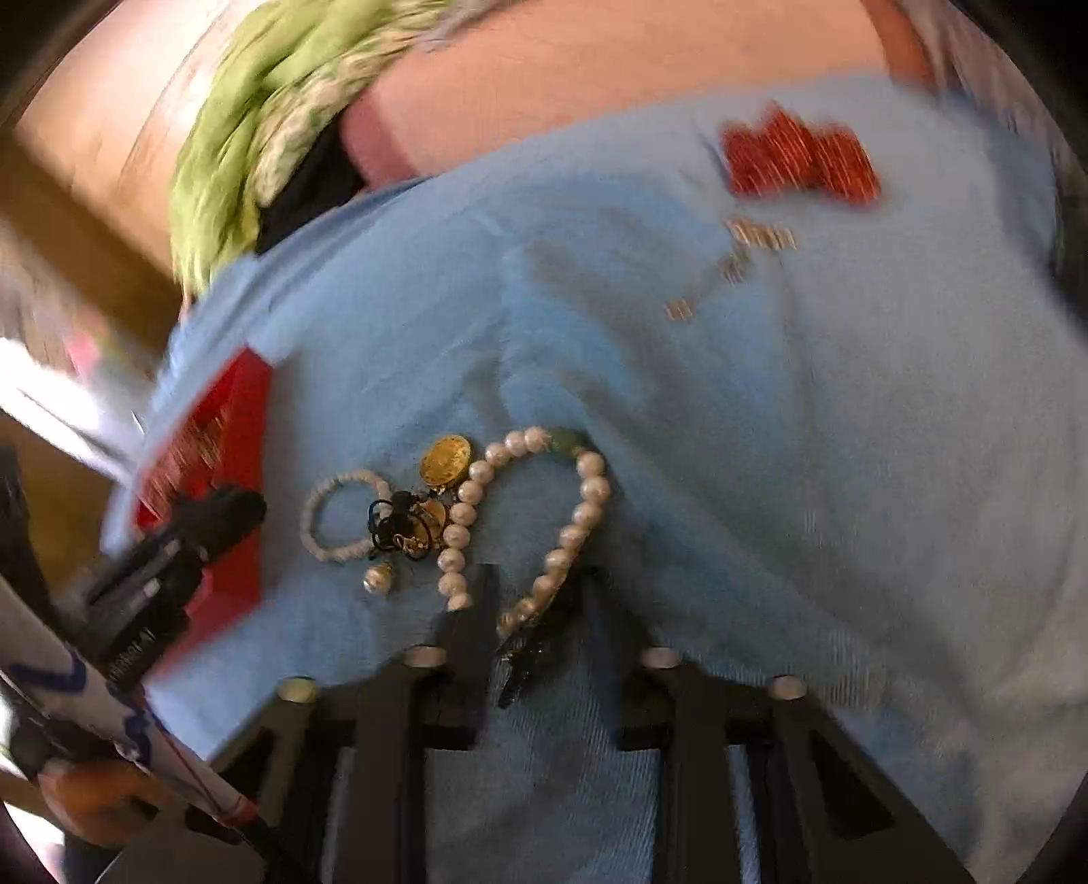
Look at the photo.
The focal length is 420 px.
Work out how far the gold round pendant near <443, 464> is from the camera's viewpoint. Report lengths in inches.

6.8 in

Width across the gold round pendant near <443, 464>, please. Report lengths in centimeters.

2.6 cm

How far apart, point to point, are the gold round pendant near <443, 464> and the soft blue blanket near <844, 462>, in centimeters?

15.3 cm

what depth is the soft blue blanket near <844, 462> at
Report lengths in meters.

0.107 m

